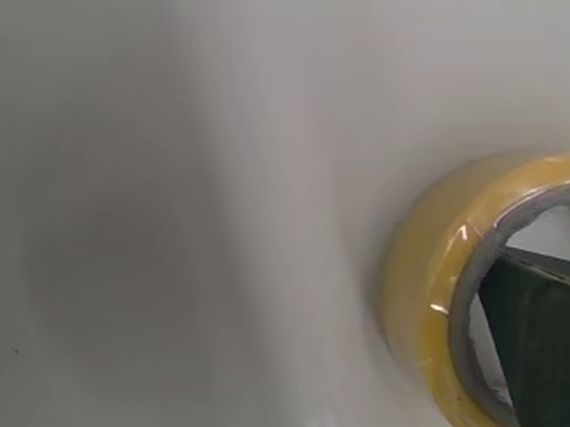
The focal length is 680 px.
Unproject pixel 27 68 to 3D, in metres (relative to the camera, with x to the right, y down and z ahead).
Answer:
(-0.039, -0.022, 0.098)

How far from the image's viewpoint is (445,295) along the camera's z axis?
0.321 ft

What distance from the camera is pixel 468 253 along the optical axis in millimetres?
97

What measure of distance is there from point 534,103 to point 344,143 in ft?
0.099

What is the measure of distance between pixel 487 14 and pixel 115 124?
60 mm

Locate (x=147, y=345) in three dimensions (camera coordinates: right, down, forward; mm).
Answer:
(-22, 21, 106)

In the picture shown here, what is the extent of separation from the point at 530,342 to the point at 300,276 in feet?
0.116

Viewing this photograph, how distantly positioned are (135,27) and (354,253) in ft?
0.160

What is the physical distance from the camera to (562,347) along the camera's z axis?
0.082 m

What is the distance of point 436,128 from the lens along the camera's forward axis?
11.0 centimetres

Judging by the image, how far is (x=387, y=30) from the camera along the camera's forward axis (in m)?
0.107

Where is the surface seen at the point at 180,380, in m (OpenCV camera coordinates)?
(-0.017, 0.026, 0.107)

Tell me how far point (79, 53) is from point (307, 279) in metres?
0.050

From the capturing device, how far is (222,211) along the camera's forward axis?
106 millimetres

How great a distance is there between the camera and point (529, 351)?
88 millimetres

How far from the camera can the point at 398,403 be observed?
0.372 feet

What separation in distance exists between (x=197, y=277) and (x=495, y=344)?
44 millimetres

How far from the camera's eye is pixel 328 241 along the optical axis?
0.109 m
